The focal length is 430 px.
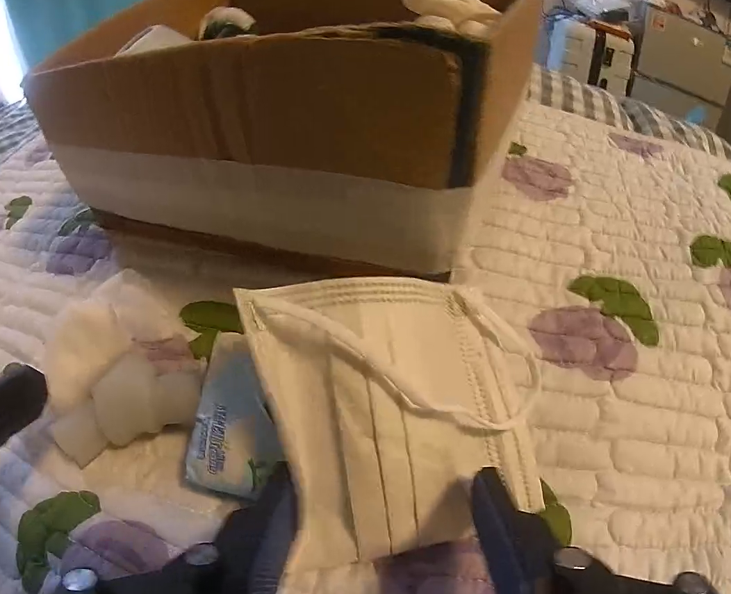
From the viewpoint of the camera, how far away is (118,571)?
10.1 cm

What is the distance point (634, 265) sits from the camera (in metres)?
0.19

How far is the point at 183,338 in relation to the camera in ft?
0.56

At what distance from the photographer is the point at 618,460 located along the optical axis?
128 mm

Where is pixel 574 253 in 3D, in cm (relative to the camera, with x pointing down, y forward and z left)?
(-2.5, 19.8, -10.4)

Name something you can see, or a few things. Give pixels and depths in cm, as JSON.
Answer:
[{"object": "face mask", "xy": [389, 397], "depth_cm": 11.6}, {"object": "cardboard box", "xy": [278, 105], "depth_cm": 11.7}]

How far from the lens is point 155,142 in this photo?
0.469 ft

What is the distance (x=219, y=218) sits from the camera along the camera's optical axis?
0.17 meters

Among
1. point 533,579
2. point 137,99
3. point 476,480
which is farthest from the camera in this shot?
point 137,99

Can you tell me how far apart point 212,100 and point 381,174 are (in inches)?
2.36

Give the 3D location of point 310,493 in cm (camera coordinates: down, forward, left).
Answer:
(5.4, 11.0, 1.6)

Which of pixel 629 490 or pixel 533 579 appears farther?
pixel 629 490

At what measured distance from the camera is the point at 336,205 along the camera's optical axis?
0.14 metres

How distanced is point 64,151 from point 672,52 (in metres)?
1.76

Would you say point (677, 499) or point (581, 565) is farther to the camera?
point (677, 499)

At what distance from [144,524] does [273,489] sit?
6.1 centimetres

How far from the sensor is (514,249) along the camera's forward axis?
201 mm

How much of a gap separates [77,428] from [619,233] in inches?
10.77
